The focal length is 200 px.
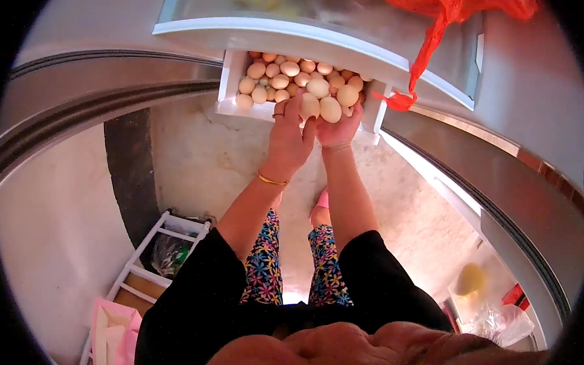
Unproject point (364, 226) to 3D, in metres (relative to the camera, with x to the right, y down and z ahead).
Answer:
(0.132, 0.080, 0.340)

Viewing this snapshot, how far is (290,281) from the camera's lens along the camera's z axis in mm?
1185

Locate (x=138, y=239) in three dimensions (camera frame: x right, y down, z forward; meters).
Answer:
(-0.701, 0.263, 0.683)

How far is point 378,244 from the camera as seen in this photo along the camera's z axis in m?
0.316

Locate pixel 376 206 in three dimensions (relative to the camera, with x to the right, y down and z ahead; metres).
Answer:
(0.418, 0.118, 0.921)

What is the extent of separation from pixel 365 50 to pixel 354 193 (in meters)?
0.259

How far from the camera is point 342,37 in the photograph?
0.142m

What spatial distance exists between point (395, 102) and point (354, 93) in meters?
0.295

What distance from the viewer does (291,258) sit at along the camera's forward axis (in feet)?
3.601

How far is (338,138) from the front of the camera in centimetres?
39.7

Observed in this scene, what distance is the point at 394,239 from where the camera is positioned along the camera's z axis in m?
1.048

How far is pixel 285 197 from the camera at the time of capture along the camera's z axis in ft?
3.159

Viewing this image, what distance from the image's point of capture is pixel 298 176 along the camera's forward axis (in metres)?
0.897

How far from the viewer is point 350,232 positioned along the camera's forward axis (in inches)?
13.62
